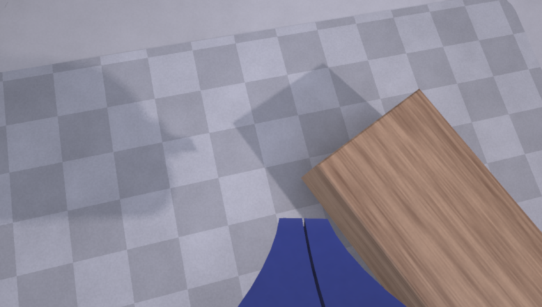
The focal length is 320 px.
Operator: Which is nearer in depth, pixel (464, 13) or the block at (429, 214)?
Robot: The block at (429, 214)
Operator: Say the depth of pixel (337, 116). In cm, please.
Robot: 15.1 cm
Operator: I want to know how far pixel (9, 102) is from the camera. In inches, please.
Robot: 5.5 in
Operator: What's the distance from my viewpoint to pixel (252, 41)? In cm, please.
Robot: 15.6 cm
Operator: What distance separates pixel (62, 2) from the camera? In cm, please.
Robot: 15.3 cm
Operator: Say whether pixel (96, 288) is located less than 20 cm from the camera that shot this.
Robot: Yes
